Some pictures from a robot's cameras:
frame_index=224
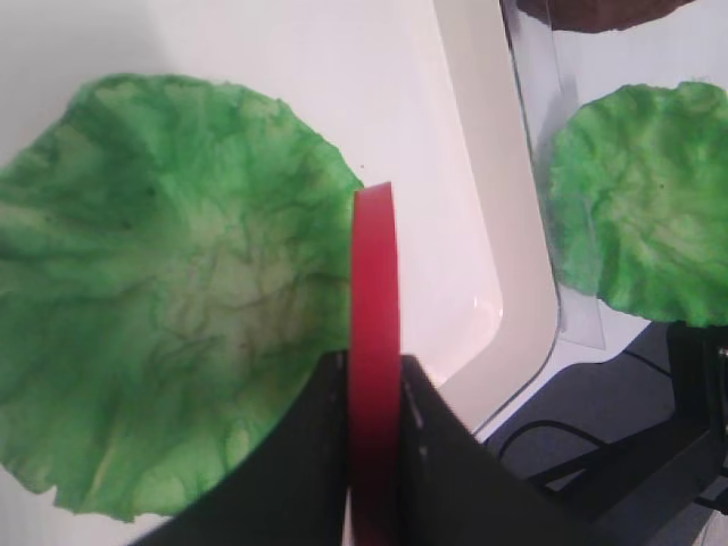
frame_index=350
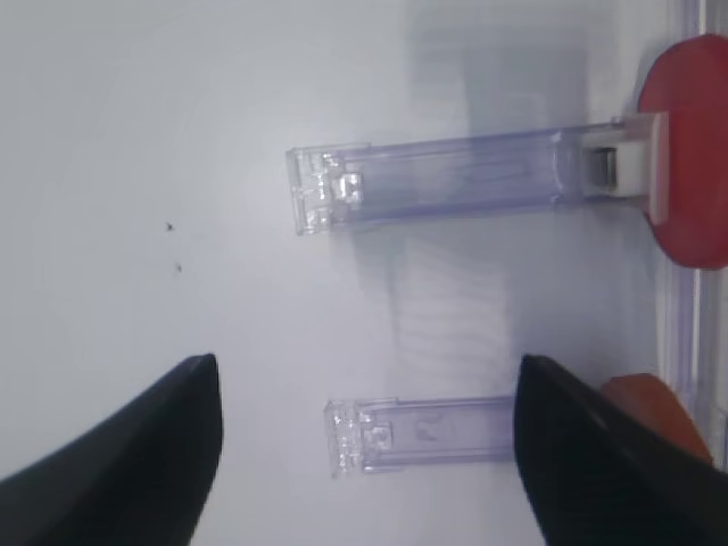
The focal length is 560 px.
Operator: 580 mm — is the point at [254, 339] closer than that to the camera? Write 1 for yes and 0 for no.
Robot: 1
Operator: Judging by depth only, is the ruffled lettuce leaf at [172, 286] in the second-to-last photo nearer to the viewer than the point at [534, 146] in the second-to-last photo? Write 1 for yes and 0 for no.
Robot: 1
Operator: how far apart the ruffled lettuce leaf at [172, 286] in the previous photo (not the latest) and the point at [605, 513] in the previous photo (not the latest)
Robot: 338 mm or so.
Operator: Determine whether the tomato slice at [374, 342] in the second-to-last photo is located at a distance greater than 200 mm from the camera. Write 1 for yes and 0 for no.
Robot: 0
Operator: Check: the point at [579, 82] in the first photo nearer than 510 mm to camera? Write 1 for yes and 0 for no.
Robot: 1
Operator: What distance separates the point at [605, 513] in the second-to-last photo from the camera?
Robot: It's roughly 361 mm from the lens.
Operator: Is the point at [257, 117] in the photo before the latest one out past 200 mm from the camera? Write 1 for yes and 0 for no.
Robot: 0
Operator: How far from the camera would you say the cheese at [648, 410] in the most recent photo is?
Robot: Approximately 203 mm.
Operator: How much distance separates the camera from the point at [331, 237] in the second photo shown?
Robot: 259 mm or so.
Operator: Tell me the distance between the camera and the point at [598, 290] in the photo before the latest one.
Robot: Maybe 279 mm.
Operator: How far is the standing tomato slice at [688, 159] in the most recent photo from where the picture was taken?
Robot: Close to 185 mm.
